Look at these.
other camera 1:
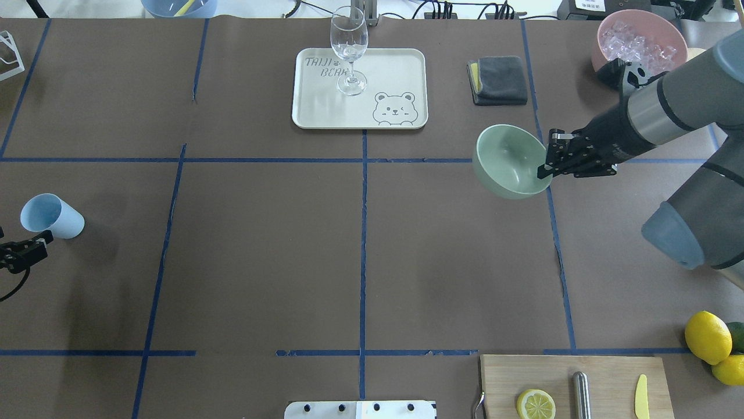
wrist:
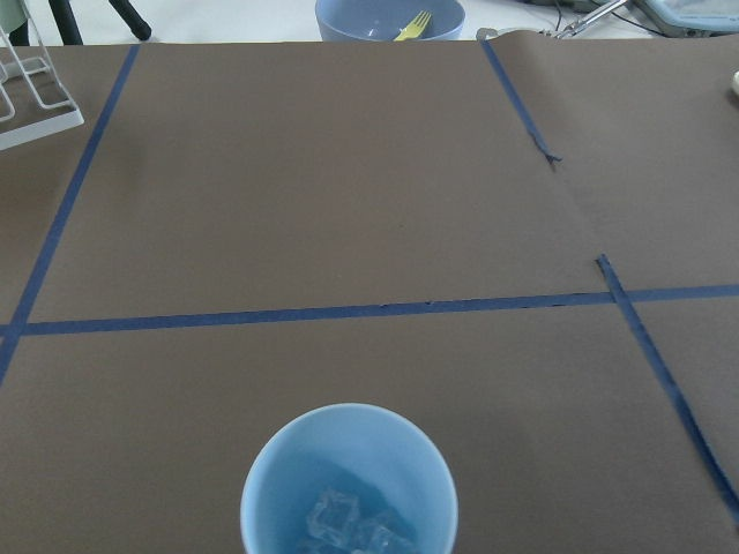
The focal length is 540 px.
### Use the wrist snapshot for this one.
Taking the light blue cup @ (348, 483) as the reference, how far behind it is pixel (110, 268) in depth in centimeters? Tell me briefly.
About 13 centimeters further away.

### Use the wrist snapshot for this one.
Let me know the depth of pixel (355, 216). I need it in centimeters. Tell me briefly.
Depth: 42 centimeters.

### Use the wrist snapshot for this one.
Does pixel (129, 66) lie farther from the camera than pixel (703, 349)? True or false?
true

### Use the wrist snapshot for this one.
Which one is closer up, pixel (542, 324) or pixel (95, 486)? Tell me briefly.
Pixel (95, 486) is closer to the camera.

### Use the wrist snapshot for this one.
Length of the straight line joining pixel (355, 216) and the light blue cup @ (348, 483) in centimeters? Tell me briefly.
Roughly 23 centimeters in a straight line.

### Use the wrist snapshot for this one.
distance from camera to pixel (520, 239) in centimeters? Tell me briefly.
It's 41 centimeters away.

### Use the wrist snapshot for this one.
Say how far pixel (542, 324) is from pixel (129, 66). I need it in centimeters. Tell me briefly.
About 49 centimeters, straight-line.

